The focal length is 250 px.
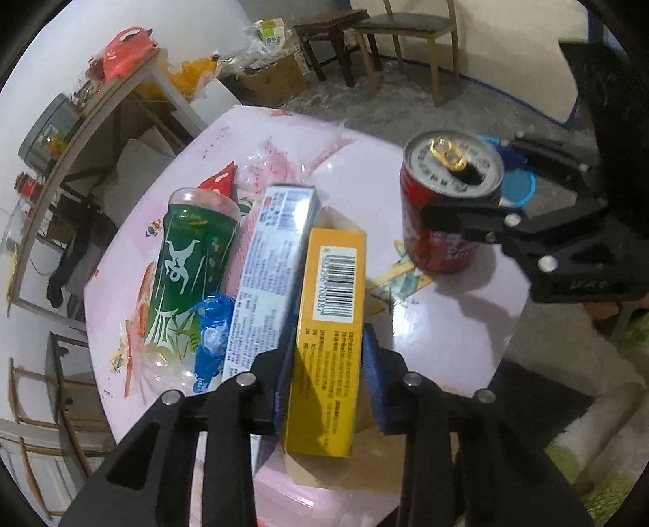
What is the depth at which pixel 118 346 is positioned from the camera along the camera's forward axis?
27.5cm

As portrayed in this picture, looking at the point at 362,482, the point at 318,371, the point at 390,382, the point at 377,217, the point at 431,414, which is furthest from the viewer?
the point at 377,217

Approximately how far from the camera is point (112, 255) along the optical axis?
380mm

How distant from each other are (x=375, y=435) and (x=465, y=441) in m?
0.108

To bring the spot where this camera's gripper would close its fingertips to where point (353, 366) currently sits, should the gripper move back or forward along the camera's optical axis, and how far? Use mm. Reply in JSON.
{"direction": "back", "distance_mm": 28}

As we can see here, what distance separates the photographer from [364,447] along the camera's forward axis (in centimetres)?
14.4

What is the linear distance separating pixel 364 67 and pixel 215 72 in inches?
37.39

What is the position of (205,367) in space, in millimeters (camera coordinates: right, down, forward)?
(-81, 66, 148)

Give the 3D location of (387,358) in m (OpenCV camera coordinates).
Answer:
(0.025, 0.035, 0.094)

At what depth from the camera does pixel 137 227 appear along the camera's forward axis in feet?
1.209

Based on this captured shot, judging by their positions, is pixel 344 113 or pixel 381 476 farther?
pixel 344 113

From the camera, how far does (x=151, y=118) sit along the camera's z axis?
3.043 feet

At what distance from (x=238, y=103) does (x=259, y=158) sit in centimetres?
137.2

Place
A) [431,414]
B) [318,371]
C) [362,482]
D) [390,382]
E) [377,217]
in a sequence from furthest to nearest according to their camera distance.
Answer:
[377,217], [362,482], [318,371], [390,382], [431,414]

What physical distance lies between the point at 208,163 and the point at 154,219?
13.4 cm

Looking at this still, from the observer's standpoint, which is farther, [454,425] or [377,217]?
[377,217]

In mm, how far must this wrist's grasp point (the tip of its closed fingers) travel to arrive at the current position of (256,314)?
38

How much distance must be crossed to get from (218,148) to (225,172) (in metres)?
0.107

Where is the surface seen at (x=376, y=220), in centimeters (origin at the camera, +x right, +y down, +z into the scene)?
(4.5, -4.4, 21.2)

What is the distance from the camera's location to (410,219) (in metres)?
0.140

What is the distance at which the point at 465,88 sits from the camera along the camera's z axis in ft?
2.843

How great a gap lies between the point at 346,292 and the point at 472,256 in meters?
0.108

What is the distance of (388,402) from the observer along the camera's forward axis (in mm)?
73

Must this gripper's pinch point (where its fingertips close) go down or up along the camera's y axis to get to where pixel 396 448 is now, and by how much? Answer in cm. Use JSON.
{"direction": "down", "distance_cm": 9.2}

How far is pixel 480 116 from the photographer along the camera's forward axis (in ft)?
2.562

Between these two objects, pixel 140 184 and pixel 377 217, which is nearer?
pixel 377 217

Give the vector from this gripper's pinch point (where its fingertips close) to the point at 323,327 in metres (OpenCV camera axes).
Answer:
(0.000, -0.009, -0.020)
